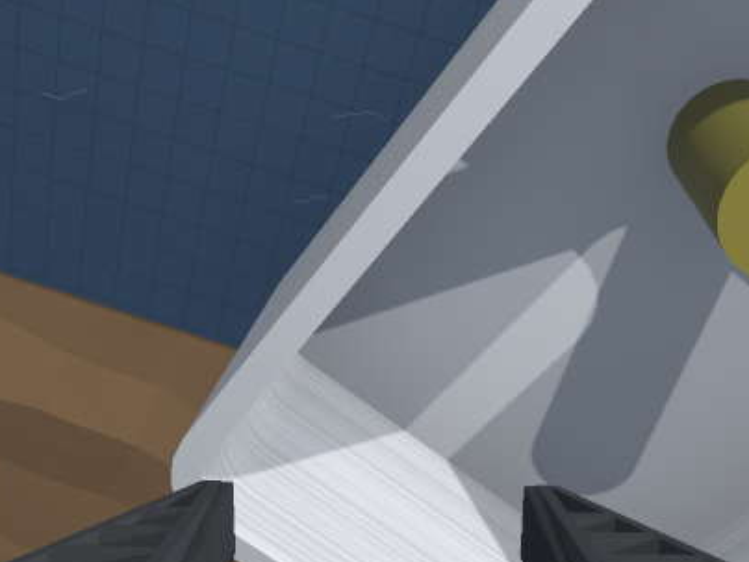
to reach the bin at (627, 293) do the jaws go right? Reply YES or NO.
YES.

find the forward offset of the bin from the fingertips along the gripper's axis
9.7 cm.

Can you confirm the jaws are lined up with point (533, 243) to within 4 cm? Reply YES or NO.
NO.

